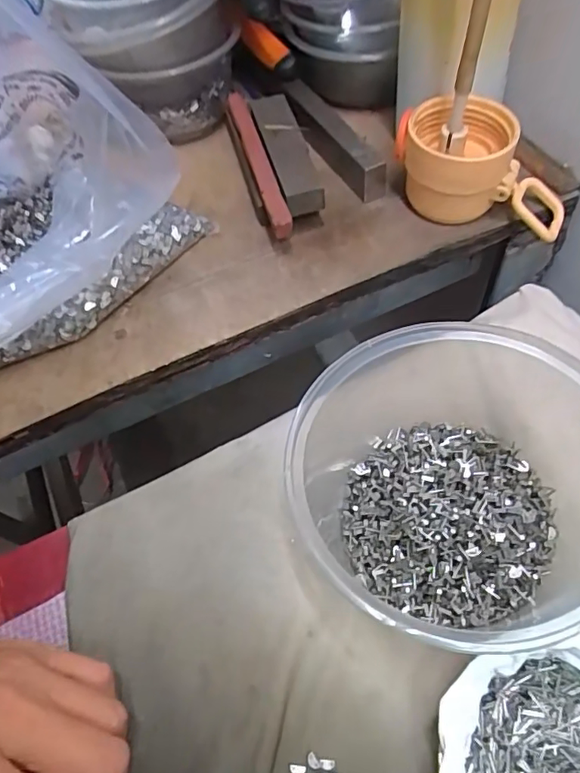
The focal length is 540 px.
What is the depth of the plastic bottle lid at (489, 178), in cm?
33.0
